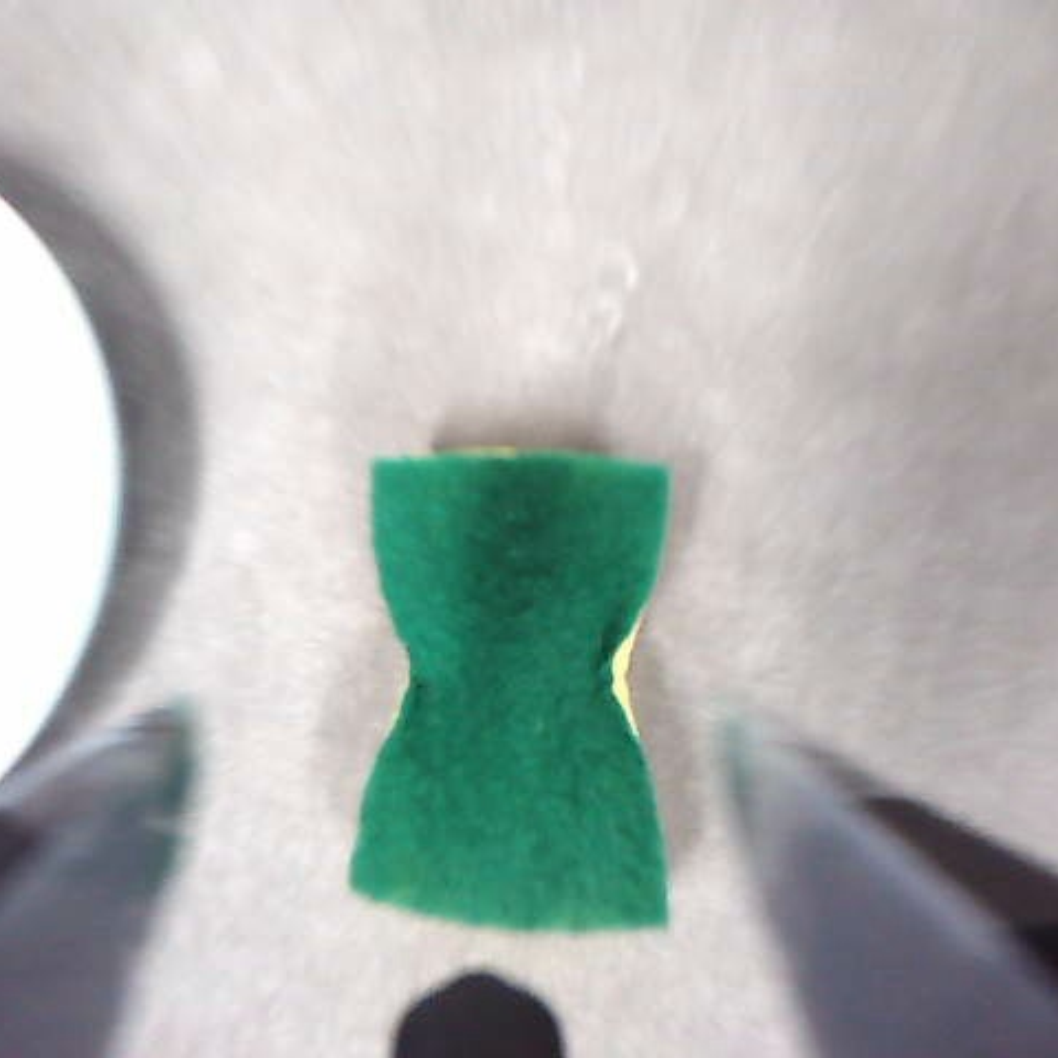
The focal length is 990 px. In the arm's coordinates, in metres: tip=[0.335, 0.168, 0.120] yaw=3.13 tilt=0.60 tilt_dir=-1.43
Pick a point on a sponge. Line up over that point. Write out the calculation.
Sponge: at (512, 803)
Going straight down, the gripper lands at: (496, 731)
Offset right in the image ≈ 0.003 m
Offset up in the image ≈ -0.015 m
Image right, in the arm's axes = (cos(yaw), sin(yaw)) = (cos(3.13), sin(3.13)) = (-1.000, 0.012)
Image up, in the arm's axes = (-sin(yaw), cos(yaw)) = (-0.012, -1.000)
Move = offset right × image right + offset up × image up = 0.003 × (-1.000, 0.012) + (-0.015) × (-0.012, -1.000) = (-0.003, 0.015) m
Goal = tip + move = (0.335, 0.168) + (-0.003, 0.015) = (0.332, 0.183) m
Distance to move = √((-0.003)² + 0.015²) = 0.015 m
Already lined up (within 0.02 m)? 0.015 < 0.02, so yes
